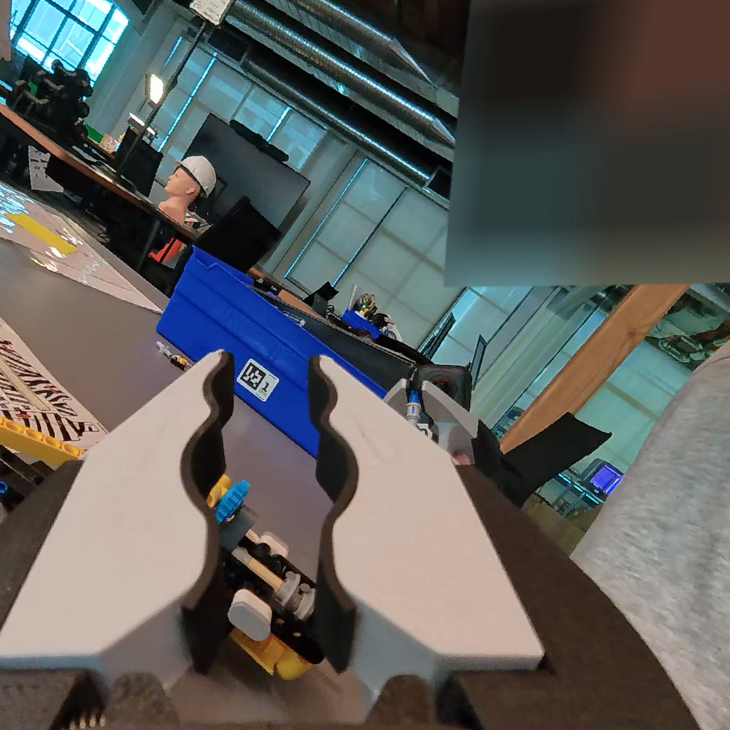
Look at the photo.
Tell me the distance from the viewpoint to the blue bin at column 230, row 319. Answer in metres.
0.551m

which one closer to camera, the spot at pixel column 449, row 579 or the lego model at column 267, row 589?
the spot at pixel column 449, row 579

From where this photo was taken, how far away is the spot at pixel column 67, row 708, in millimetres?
50mm

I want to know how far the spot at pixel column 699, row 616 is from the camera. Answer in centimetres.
27.7cm

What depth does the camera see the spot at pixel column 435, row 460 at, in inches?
3.8in

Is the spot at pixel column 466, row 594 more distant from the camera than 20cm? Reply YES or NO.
NO

